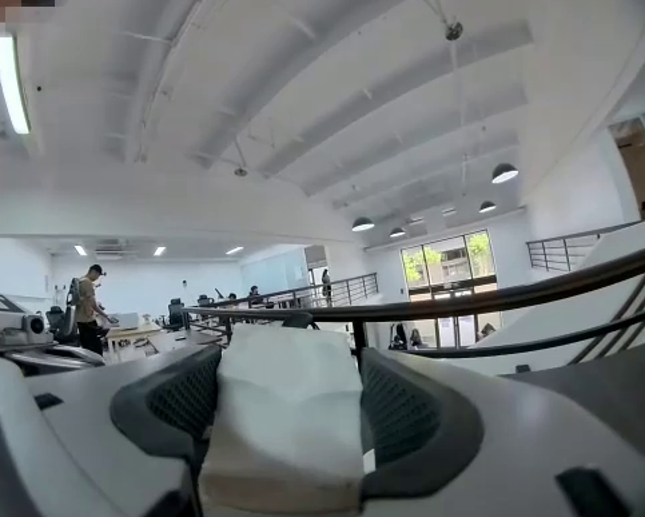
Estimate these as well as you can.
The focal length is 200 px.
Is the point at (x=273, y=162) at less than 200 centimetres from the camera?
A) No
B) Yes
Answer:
A
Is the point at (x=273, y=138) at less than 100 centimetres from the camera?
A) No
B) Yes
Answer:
A
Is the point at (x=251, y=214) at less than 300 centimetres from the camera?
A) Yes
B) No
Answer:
B
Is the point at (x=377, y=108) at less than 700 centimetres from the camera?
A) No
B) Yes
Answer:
B
